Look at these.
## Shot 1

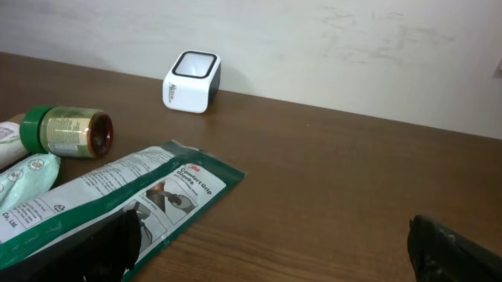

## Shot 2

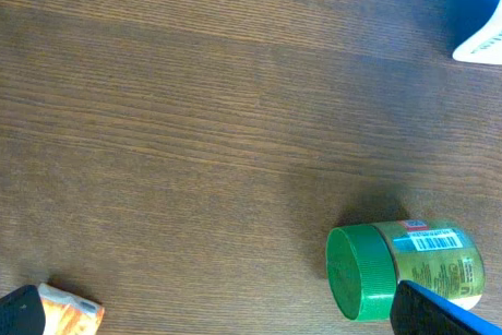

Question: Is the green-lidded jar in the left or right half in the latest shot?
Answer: right

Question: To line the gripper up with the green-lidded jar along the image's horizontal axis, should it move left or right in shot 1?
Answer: left

